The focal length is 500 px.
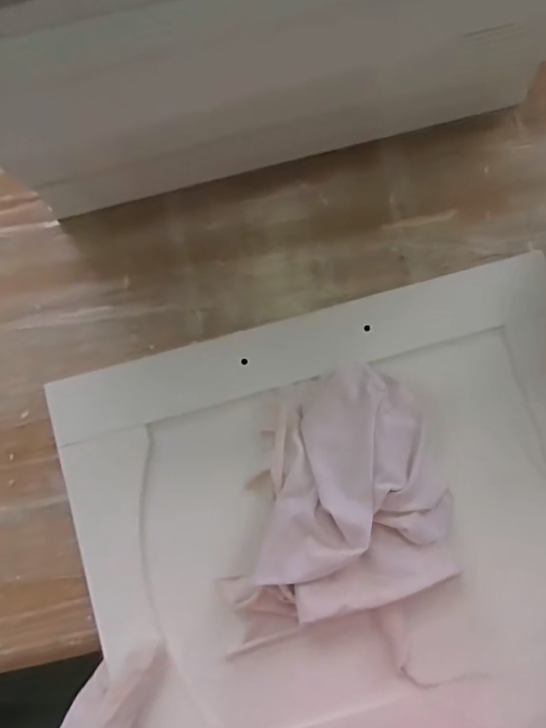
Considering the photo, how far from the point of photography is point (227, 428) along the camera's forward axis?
1.246ft

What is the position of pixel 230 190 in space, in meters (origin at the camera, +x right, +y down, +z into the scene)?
(-0.029, -0.135, 0.452)

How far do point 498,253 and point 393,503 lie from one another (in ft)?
0.734

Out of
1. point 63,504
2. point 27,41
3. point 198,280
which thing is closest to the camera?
point 27,41

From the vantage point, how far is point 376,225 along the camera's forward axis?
1.389 feet

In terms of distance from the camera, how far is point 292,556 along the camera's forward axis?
0.316m

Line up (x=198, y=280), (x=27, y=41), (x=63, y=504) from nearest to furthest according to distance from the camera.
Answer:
(x=27, y=41)
(x=63, y=504)
(x=198, y=280)

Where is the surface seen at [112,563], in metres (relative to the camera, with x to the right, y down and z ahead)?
(-0.112, 0.144, 0.360)

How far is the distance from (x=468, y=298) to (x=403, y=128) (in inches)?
5.60

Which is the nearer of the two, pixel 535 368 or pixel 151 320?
pixel 535 368

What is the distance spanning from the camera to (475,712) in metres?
0.302

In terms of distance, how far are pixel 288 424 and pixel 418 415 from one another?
0.093m

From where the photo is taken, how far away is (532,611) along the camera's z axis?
319 millimetres

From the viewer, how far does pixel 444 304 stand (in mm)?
383

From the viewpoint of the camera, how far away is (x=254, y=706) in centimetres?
32.4

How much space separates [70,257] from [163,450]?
175mm

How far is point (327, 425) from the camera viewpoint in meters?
0.338

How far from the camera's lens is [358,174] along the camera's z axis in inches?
17.20

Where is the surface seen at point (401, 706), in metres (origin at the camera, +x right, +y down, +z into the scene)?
(0.088, 0.236, 0.305)

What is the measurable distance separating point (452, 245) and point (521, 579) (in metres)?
0.265

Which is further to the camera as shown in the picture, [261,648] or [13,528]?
[13,528]

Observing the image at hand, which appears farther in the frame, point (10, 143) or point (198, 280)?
point (198, 280)

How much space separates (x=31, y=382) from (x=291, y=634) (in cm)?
27.5
